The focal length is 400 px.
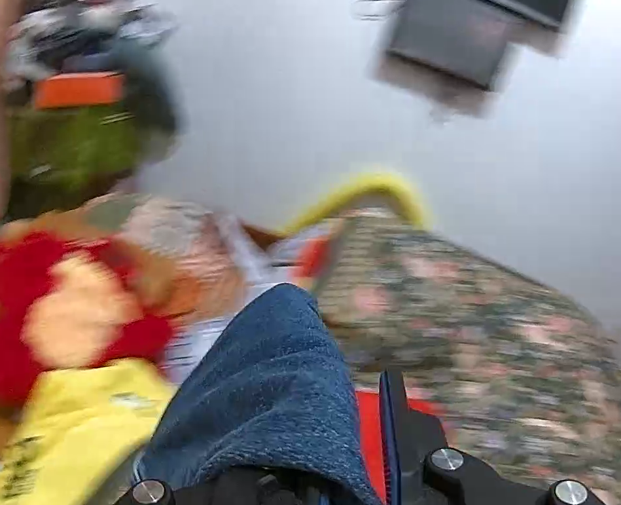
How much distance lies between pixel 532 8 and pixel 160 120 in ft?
4.557

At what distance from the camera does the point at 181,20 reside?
133.6cm

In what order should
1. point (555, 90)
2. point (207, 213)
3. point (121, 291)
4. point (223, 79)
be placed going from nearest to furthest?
point (121, 291)
point (207, 213)
point (555, 90)
point (223, 79)

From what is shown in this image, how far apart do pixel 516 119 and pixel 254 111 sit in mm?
946

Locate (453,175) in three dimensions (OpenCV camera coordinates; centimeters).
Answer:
(50.6, -28.5, 136.5)

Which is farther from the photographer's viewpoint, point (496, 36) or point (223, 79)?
point (223, 79)

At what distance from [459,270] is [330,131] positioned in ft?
2.809

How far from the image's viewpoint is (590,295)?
1408mm

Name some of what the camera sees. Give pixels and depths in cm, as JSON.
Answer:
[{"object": "red plush toy", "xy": [53, 323], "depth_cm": 38.6}]

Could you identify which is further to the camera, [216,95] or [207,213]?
[216,95]

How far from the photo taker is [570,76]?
1.105m

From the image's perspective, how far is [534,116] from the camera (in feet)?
3.940

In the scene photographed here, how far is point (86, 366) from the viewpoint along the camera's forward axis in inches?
15.67

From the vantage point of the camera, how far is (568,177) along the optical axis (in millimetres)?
1253

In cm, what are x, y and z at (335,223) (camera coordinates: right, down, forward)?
(4.2, -5.0, 69.2)

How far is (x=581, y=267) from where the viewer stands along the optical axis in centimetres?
137.3

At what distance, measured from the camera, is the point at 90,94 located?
1067mm

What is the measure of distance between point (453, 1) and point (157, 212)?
1083mm
